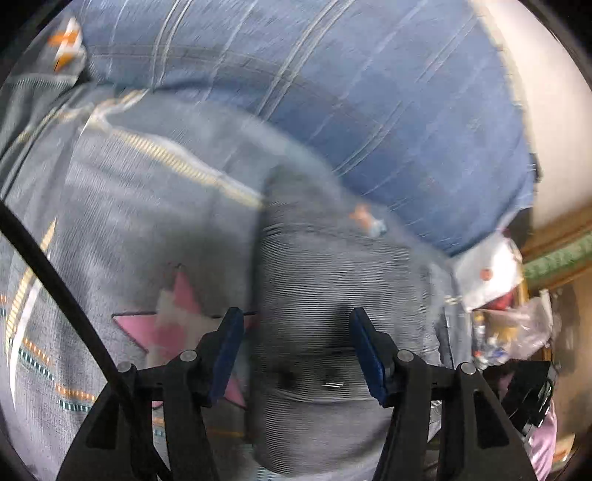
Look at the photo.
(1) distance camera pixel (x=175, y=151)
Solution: 18.6 cm
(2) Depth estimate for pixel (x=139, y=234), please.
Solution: 14.1 cm
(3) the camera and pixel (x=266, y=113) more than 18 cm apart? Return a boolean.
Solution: true
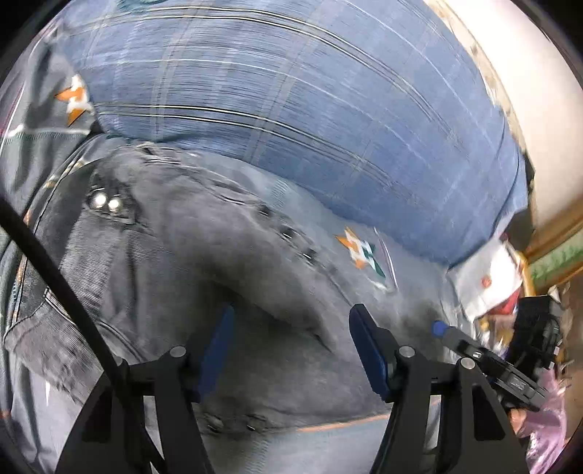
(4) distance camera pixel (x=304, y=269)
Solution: 23.1 cm
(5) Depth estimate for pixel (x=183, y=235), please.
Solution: 18.9 cm
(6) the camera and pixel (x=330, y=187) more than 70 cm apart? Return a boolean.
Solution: false
